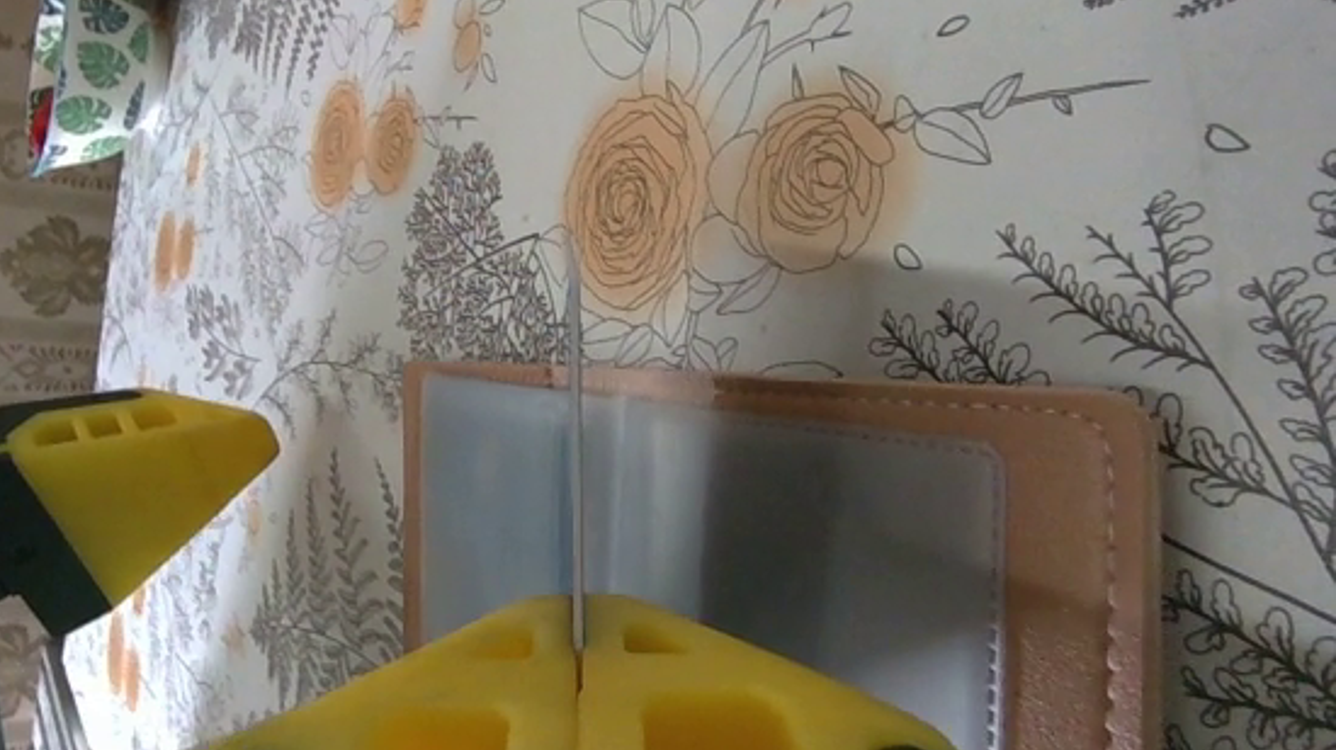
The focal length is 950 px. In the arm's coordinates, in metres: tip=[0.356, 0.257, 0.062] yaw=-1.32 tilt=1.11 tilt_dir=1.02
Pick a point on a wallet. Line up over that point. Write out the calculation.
Wallet: at (938, 544)
Where the gripper would land: (871, 614)
Error right in the image ~ 0.011 m
Error up in the image ~ 0.008 m
Image right, in the arm's axes = (cos(yaw), sin(yaw)) = (cos(-1.32), sin(-1.32)) = (0.248, -0.969)
Image up, in the arm's axes = (-sin(yaw), cos(yaw)) = (0.969, 0.248)
Move = error right * image right + error up * image up = 0.011 * (0.248, -0.969) + 0.008 * (0.969, 0.248) = (0.010, -0.009) m
New position = tip + move = (0.356, 0.257) + (0.010, -0.009) = (0.366, 0.248) m
Length of the move = sqrt(0.010**2 + (-0.009)**2) = 0.013 m
Lined up before the move (within 0.02 m)? 0.013 < 0.02, so yes
